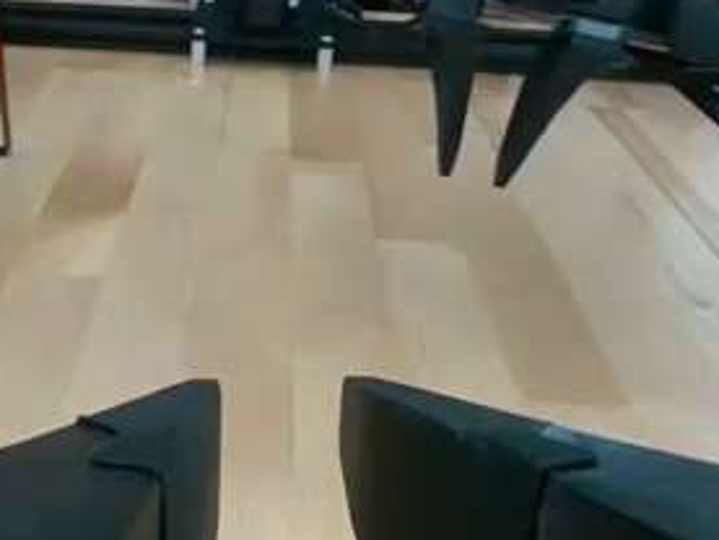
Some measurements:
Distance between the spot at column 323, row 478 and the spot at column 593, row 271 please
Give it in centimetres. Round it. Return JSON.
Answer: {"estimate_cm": 25}
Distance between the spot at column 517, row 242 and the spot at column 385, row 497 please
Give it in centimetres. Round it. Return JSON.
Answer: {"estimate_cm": 45}
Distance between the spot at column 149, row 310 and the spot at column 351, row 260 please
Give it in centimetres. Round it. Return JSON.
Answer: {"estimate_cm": 13}
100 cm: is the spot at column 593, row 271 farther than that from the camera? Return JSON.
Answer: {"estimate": false}
